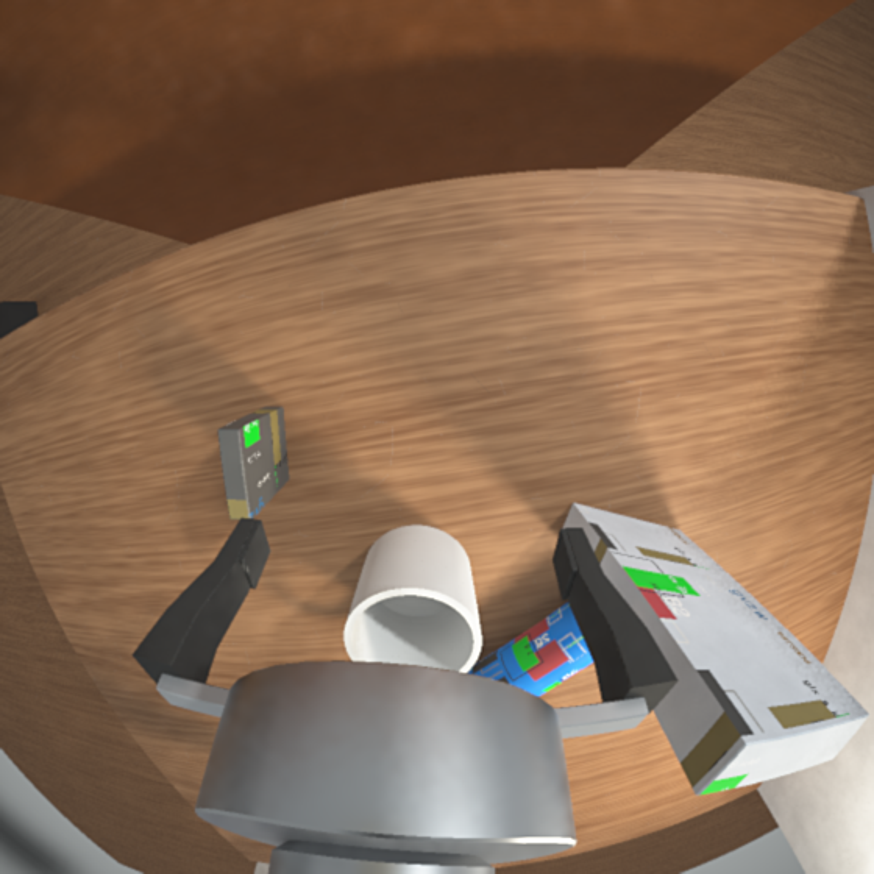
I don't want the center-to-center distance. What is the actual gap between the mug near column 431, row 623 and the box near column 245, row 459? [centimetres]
about 8 centimeters
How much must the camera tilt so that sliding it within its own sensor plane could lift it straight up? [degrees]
about 76 deg
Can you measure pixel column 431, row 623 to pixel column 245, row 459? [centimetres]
about 19 centimeters
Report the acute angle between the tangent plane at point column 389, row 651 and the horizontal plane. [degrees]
about 90 deg
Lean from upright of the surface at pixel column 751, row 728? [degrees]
about 0 deg
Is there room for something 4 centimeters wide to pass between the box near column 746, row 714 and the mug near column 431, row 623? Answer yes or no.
yes
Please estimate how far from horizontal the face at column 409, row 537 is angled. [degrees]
about 89 deg
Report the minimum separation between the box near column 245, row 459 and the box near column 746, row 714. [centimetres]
about 21 centimeters
